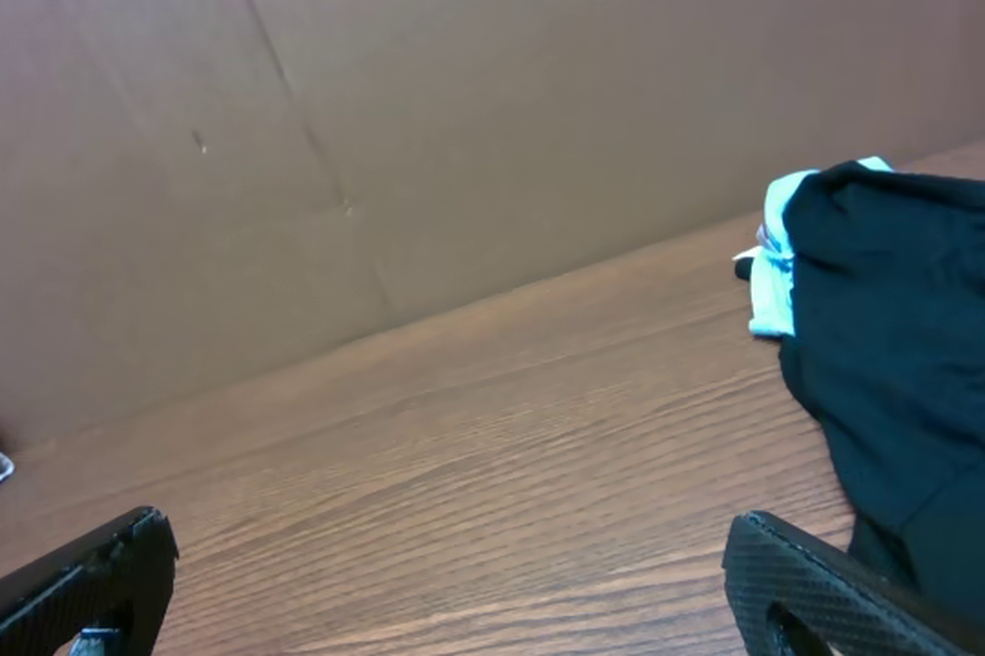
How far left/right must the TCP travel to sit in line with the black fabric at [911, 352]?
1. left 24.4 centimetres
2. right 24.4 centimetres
2

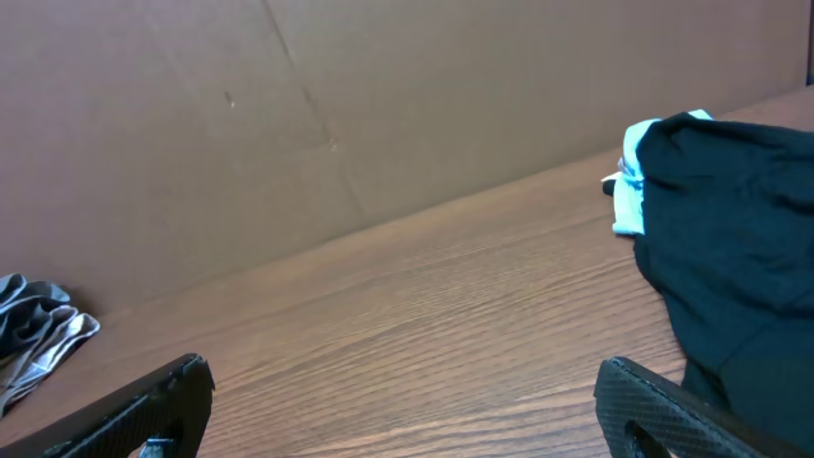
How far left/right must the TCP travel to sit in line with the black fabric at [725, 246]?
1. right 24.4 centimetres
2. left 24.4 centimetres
1

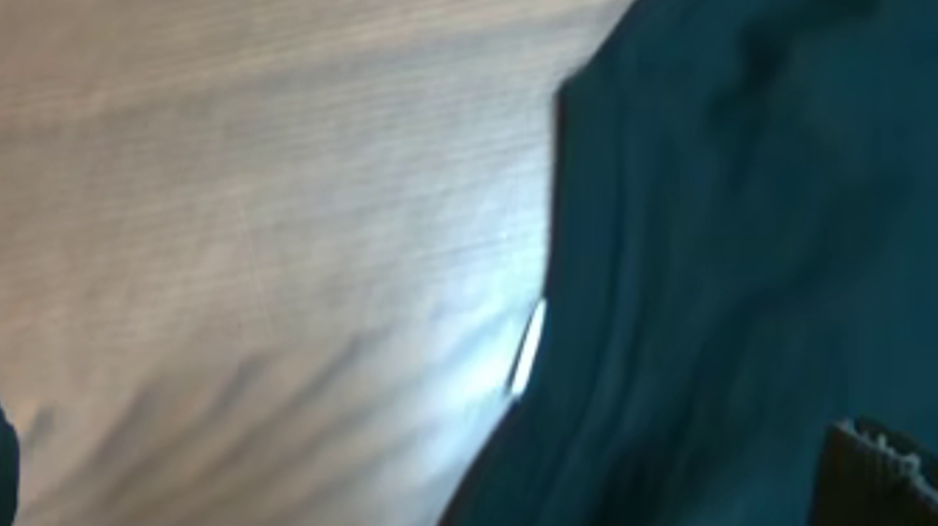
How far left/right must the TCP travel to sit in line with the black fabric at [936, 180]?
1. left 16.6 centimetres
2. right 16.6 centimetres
2

